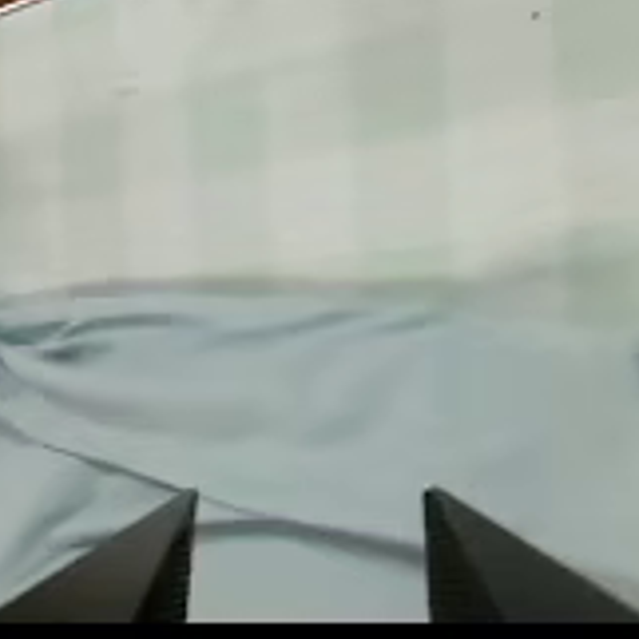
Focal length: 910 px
<question>What's the depth to the surface at [363, 224] (mm)? Answer in JSON.</question>
<answer>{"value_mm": 339}</answer>
<question>Can you tell if the surface at [569, 494] is more than 440 mm away from the camera? Answer in JSON.</question>
<answer>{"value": false}</answer>
<question>Please determine how far apart the surface at [363, 224] and the surface at [494, 77] are. [mm] Answer in JSON.</question>
<answer>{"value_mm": 69}</answer>
